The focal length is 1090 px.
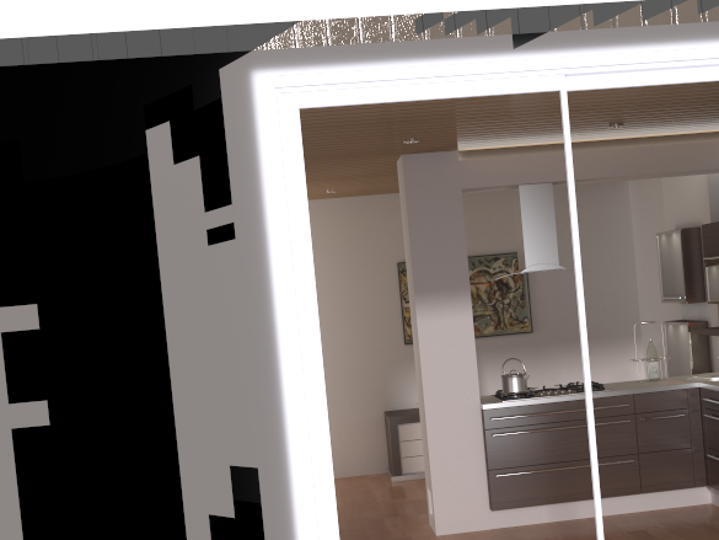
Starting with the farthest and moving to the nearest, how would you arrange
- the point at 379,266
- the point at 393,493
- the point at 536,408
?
the point at 379,266
the point at 393,493
the point at 536,408

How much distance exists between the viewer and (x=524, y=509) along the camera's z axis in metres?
7.66

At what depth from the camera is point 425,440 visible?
7.76 metres

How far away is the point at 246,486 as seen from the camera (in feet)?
13.6

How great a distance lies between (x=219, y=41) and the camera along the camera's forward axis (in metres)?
4.19

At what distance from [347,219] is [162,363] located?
6542 mm

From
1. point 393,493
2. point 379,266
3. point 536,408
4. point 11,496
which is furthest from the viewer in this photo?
point 379,266

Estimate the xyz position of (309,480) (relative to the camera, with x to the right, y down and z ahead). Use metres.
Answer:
(-0.19, 0.81, 4.16)

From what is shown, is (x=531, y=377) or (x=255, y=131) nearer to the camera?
(x=255, y=131)

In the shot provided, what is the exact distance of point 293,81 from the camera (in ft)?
13.8

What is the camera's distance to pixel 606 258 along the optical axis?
10.7 m

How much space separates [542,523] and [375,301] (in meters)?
3.49

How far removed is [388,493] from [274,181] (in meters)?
5.75

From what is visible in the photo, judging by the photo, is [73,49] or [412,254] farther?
[412,254]

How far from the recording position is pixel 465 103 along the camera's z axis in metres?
5.78

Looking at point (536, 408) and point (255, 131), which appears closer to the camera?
point (255, 131)

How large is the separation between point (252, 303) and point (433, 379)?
367 centimetres

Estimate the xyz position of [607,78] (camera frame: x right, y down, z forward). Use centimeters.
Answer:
(99, -76, 432)

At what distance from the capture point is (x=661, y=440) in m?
7.66

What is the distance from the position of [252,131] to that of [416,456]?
20.8 ft

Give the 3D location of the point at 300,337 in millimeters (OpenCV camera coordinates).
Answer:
(-225, 260, 4193)

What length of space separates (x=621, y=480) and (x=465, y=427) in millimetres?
1188

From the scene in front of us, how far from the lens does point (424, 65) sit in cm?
423
